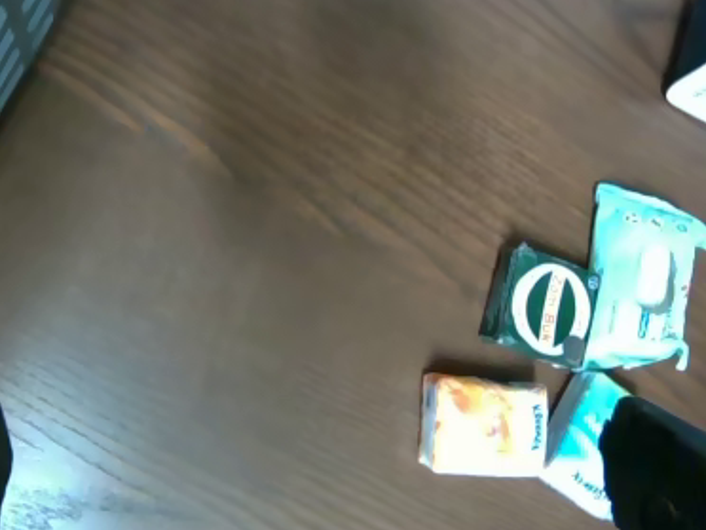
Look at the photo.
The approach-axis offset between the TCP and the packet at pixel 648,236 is 11.5 inches.
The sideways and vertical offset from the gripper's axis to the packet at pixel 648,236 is 9.1 inches to the right and 4.7 inches down.
